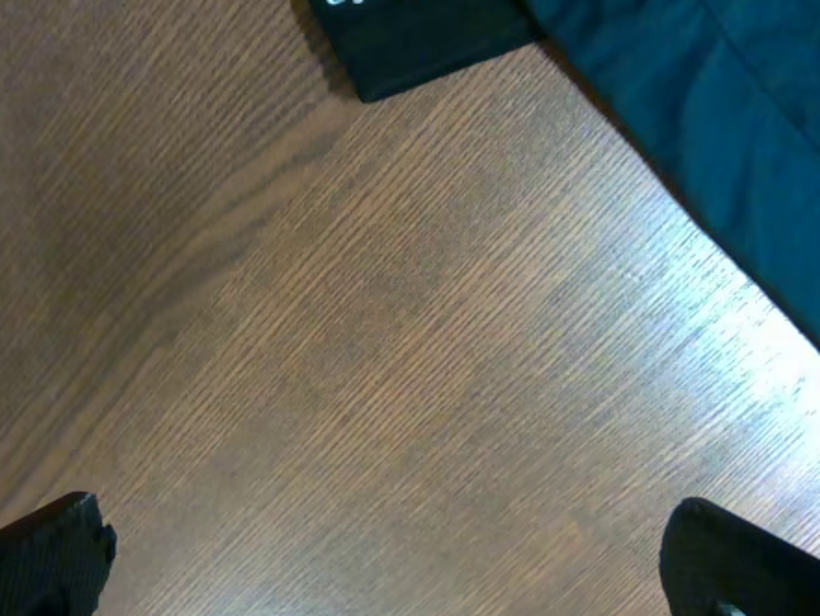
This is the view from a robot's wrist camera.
If the end effector travels 83 mm straight along where it's pointed, does it stop short of the dark navy garment at (787,82)? yes
left shift needed to align gripper with the dark navy garment at (787,82)? no
My camera shows the dark navy garment at (787,82); should I move up or down in this frame to point straight at it? up
